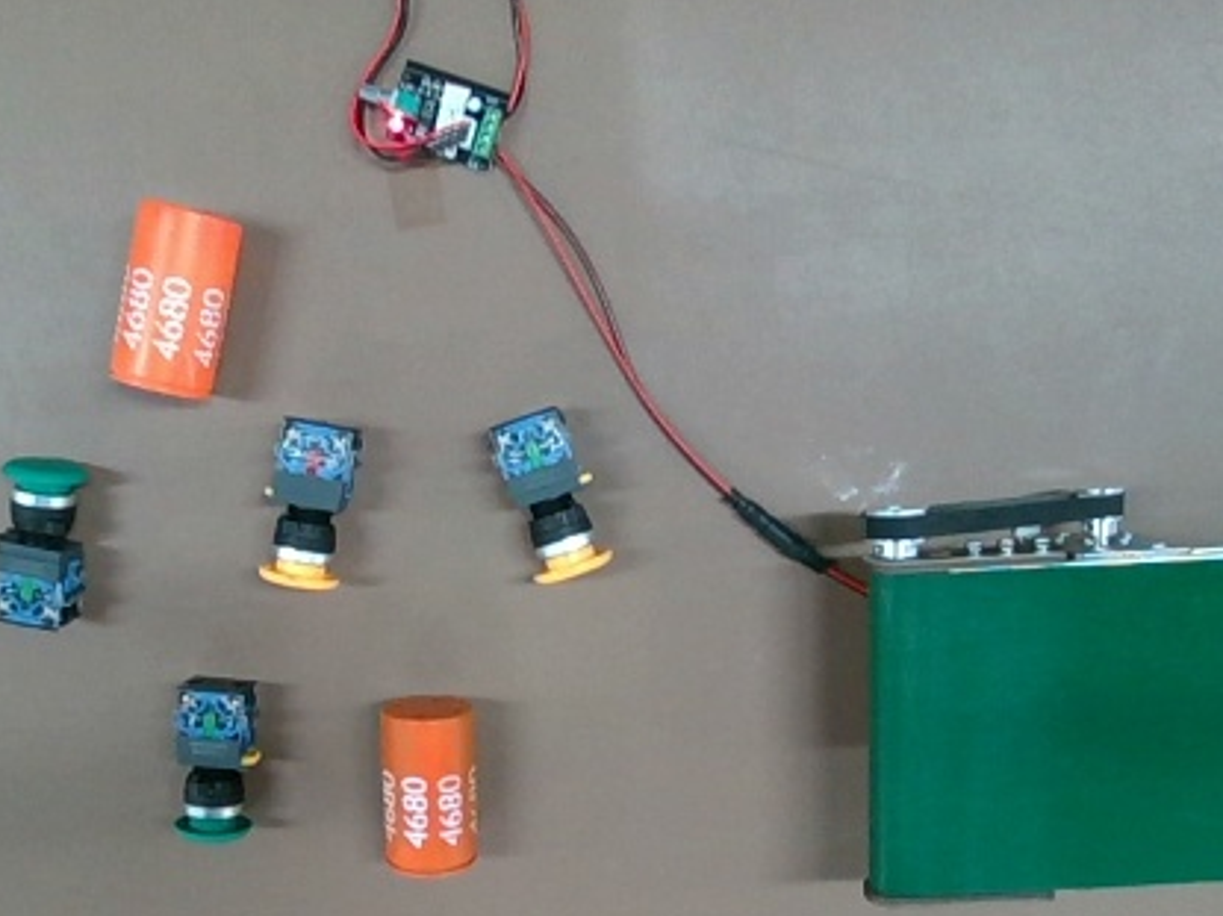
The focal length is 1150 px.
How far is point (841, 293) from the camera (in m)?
0.53
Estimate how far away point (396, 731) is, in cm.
54.1
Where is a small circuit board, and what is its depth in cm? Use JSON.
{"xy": [452, 110], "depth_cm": 50.6}
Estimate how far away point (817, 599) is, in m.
0.56
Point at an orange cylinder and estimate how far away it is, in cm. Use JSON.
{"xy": [184, 251], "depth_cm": 49.4}
